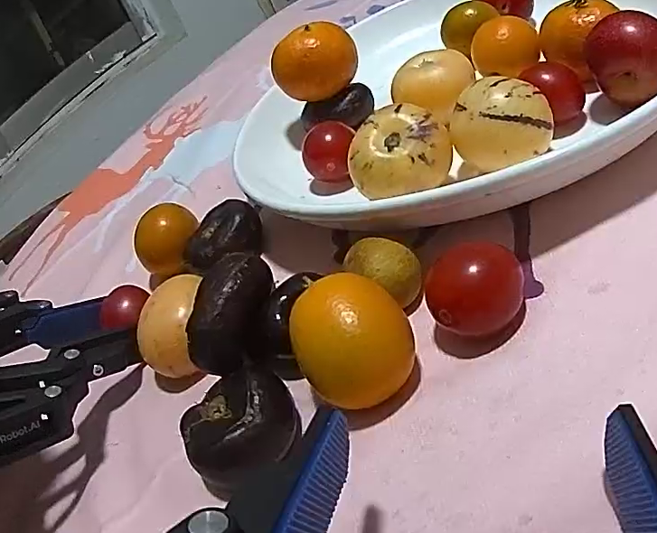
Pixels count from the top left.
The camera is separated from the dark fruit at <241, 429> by 0.16 m.
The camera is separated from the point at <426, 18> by 0.36 m.
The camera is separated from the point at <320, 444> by 0.11 m.
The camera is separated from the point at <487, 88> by 0.20 m.
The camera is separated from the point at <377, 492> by 0.15 m.
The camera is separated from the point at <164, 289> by 0.23 m.
